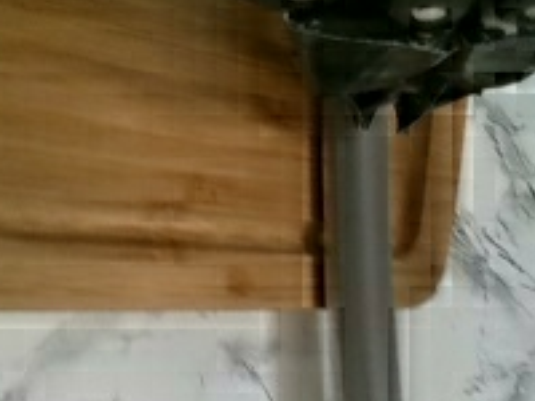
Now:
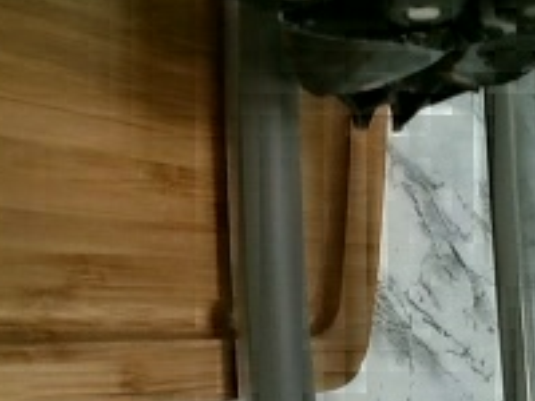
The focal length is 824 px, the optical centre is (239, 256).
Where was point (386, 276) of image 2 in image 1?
[464, 211]
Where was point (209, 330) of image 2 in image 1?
[303, 247]
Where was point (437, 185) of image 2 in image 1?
[518, 128]
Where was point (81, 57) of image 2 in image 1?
[201, 2]
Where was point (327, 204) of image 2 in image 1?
[413, 140]
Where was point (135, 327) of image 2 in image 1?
[241, 240]
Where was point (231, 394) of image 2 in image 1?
[320, 303]
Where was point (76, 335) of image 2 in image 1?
[193, 243]
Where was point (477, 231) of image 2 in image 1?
out of view
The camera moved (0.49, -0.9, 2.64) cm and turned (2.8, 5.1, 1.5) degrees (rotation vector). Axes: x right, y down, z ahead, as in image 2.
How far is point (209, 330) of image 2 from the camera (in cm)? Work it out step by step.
Match in image 1: (303, 247)
Lens distortion: small
Without the rotation = (303, 247) rotated by (-2.8, -5.1, -1.5) degrees = (230, 287)
Disparity in y = 287 - 330 = -43 px
Pixels from centre = 287 - 256 = 31 px
Depth = (focal length · move down - pixels from centre · move ahead) / disparity = (824 · (-0.9) - 31 · 2.64) / (-43) = (-741.6 - 81.84) / (-43) = -823.44 / (-43) = 19.1 cm
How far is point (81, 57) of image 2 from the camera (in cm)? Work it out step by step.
Match in image 1: (201, 2)
Lens distortion: small
Without the rotation = (201, 2) rotated by (-2.8, -5.1, -1.5) degrees = (122, 46)
Disparity in x = 122 - 81 = 41 px
Pixels from centre = 122 - 239 = -117 px
Depth = (focal length · move right - pixels from centre · move ahead) / disparity = (824 · 0.49 - (-117) · 2.64) / 41 = (403.76 - (-308.88)) / 41 = 712.64 / 41 = 17.4 cm
